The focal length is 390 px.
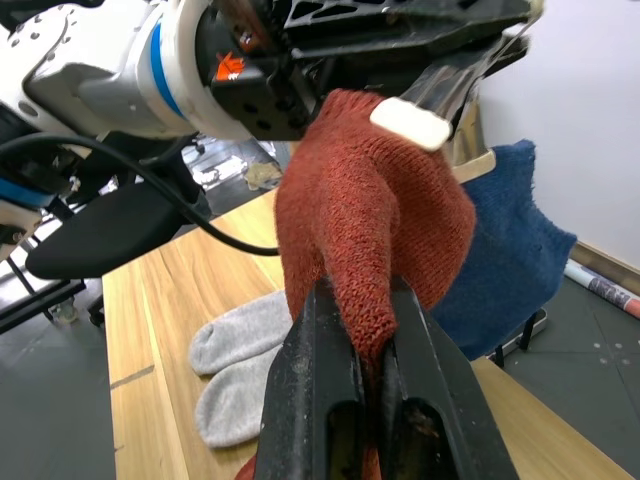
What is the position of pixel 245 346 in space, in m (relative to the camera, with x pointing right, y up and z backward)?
(-0.071, -0.104, -0.371)

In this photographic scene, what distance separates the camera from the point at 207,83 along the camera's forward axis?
16.3cm

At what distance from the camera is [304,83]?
0.152 m

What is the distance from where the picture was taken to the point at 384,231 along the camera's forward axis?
0.080 meters

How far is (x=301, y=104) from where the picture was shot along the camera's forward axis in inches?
6.05

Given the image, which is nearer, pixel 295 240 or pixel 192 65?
pixel 295 240

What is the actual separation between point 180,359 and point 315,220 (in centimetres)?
35.7

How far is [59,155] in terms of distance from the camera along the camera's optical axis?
217mm

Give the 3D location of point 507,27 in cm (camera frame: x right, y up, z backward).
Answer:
(5.0, 5.6, -10.2)

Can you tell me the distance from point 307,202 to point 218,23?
0.097 meters

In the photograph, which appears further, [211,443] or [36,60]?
[211,443]

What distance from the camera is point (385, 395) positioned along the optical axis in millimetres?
63

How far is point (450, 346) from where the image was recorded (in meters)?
0.066

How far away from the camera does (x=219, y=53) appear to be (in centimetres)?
15.2

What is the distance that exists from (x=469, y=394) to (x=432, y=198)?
0.167 feet

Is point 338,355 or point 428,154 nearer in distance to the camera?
point 338,355

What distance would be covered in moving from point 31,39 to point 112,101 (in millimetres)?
58

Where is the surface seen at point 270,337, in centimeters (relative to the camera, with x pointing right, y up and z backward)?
(-4.7, -9.6, -37.4)

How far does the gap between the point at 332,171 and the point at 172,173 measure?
1156 mm

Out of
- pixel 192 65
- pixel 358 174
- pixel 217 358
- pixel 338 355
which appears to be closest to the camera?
pixel 338 355

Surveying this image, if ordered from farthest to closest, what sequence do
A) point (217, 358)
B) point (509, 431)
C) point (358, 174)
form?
point (217, 358)
point (509, 431)
point (358, 174)

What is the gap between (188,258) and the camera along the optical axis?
544mm

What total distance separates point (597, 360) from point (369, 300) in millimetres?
1142
